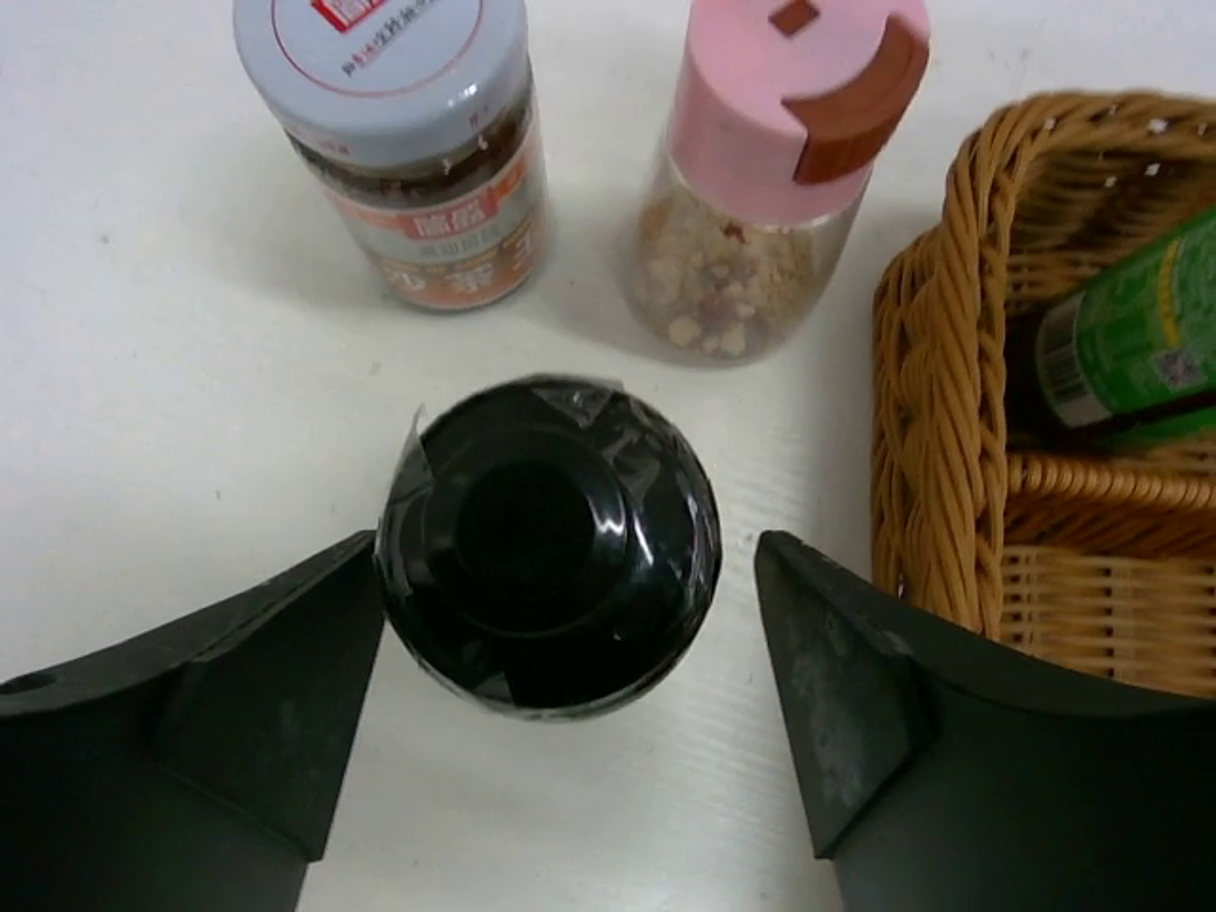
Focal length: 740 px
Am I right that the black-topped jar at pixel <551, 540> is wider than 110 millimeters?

Nope

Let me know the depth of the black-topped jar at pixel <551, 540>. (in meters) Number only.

0.113

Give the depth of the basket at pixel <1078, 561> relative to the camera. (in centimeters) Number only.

21.9

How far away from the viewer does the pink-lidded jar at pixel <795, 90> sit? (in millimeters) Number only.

137

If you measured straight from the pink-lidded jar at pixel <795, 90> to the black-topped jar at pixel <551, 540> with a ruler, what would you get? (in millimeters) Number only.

96

